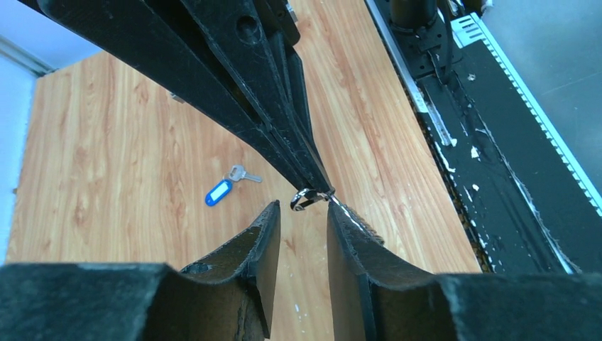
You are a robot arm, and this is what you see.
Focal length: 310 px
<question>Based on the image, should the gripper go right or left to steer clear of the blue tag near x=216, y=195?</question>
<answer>Right</answer>
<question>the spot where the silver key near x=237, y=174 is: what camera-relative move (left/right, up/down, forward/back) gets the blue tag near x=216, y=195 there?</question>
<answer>1.2 inches to the right; 1.2 inches up; 0.2 inches forward</answer>
